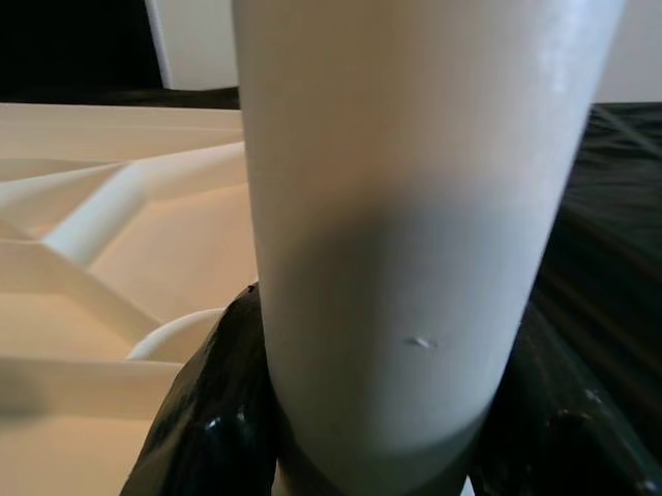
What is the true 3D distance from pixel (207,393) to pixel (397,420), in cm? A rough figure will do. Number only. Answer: 3
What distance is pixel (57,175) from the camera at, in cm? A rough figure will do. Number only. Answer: 22
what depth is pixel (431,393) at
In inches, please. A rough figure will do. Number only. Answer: 2
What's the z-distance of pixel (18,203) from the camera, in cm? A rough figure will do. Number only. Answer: 20
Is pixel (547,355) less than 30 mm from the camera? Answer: no
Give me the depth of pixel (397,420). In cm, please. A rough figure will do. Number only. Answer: 5
